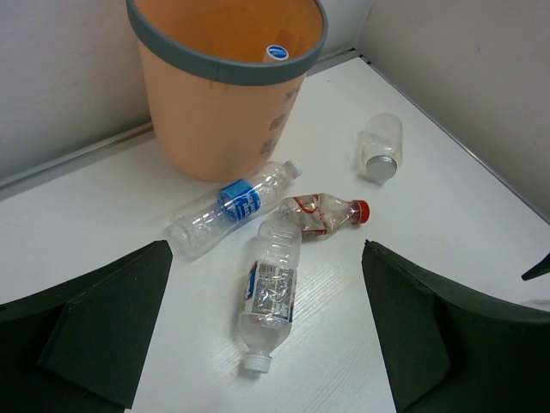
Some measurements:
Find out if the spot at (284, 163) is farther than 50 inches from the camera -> No.
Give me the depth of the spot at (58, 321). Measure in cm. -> 7.6 centimetres.
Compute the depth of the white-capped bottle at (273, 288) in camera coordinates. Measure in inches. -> 16.7 inches.
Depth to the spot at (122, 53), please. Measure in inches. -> 19.5 inches.
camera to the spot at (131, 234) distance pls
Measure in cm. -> 48.1 centimetres.
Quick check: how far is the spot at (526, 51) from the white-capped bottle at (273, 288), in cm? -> 67.6 centimetres.
